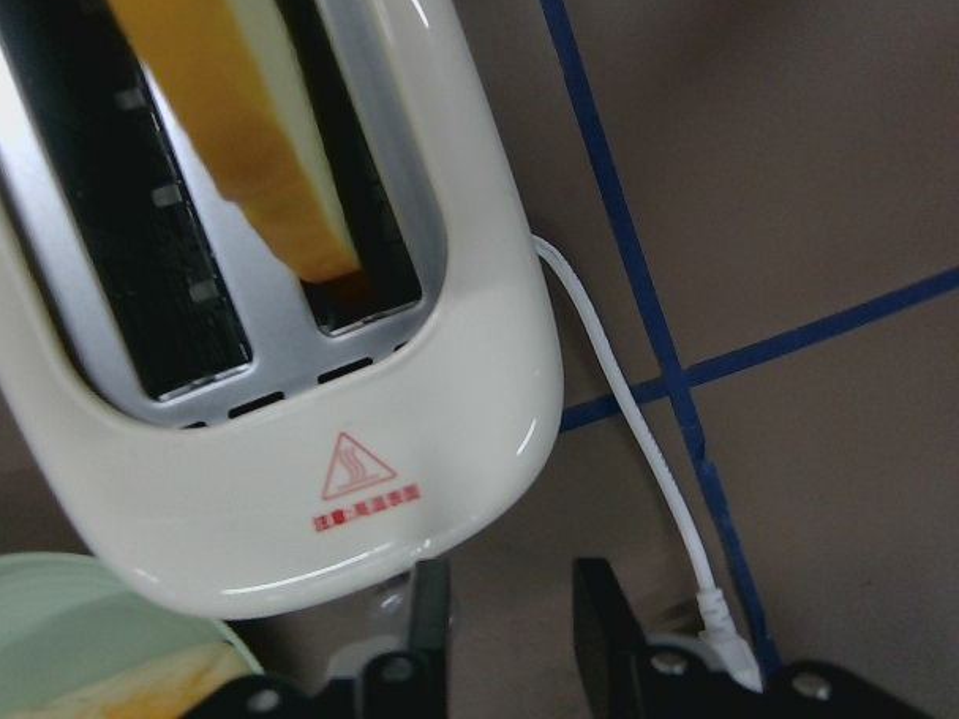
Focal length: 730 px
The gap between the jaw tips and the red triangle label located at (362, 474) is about 5cm.
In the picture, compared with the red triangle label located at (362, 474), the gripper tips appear lower.
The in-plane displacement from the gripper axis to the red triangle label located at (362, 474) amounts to 4cm to the left and 2cm up.
